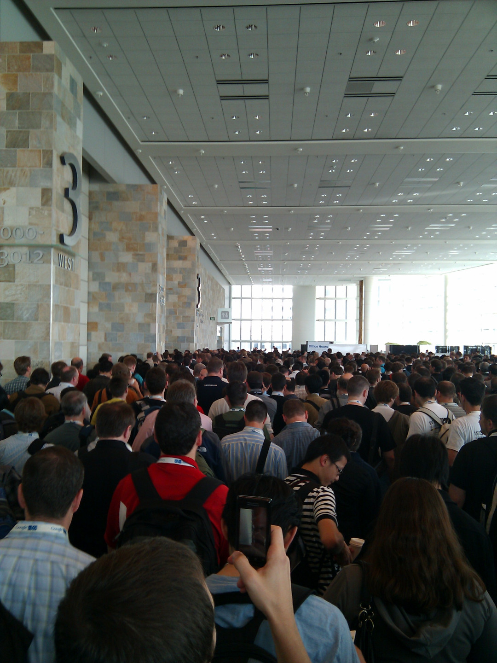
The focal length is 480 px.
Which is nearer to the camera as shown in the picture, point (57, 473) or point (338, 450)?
point (57, 473)

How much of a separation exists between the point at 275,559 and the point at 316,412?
15.9 feet

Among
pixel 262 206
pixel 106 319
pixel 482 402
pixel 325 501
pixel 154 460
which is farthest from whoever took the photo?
pixel 262 206

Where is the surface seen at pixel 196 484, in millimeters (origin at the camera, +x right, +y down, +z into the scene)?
(-240, 702, 2221)

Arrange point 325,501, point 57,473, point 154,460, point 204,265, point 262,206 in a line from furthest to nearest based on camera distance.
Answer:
point 204,265 > point 262,206 > point 154,460 > point 325,501 > point 57,473

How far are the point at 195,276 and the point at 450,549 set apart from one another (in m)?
25.7

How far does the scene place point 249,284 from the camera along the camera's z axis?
5659 centimetres

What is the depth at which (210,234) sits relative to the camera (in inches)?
1185

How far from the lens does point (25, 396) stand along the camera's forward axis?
5902 millimetres

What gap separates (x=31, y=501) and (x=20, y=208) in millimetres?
8970

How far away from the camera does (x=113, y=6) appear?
9.31m

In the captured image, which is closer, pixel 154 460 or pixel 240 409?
pixel 154 460

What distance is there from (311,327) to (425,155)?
129 feet

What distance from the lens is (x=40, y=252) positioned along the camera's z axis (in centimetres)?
964

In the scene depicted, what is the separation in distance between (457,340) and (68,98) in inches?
1643

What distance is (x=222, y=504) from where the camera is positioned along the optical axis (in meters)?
2.23

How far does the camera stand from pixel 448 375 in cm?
948

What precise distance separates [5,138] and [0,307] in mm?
3376

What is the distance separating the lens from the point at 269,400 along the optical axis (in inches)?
243

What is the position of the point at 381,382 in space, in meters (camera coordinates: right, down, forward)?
(1.56, 0.60, 5.67)

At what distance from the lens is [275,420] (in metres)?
6.12

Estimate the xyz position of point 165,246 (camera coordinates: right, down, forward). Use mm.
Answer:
(-3312, -3404, 19297)

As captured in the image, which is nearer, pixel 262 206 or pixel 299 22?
pixel 299 22
